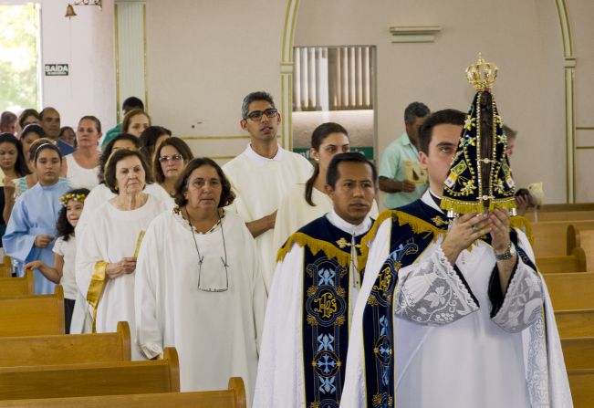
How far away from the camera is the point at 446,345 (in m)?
3.53

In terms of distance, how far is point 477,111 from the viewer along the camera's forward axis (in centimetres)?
328

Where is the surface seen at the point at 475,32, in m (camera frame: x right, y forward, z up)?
(2.27, 13.68, 2.17)

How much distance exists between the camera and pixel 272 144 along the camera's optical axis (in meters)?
6.98

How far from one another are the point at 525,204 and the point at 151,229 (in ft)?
16.0

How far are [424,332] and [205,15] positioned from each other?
30.2ft

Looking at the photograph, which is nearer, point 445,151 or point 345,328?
point 445,151

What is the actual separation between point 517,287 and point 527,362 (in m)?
0.34

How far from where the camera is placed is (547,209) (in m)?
11.8

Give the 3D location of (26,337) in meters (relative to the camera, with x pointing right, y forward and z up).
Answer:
(-1.34, 5.33, -0.66)

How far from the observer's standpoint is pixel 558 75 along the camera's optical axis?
43.8 ft

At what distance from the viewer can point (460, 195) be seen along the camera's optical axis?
324 centimetres

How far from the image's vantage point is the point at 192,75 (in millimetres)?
12266

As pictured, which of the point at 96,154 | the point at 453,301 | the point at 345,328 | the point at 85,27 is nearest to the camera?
the point at 453,301

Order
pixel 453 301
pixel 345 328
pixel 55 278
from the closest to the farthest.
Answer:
1. pixel 453 301
2. pixel 345 328
3. pixel 55 278

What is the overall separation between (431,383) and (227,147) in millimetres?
8890

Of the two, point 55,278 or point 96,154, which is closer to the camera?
point 55,278

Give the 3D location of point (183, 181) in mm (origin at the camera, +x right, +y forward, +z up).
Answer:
(-631, 6020, 127)

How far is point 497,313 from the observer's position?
338 cm

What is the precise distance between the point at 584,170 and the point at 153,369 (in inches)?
382

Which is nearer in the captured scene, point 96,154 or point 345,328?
point 345,328

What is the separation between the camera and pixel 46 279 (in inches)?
325

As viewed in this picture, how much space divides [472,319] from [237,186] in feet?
11.8
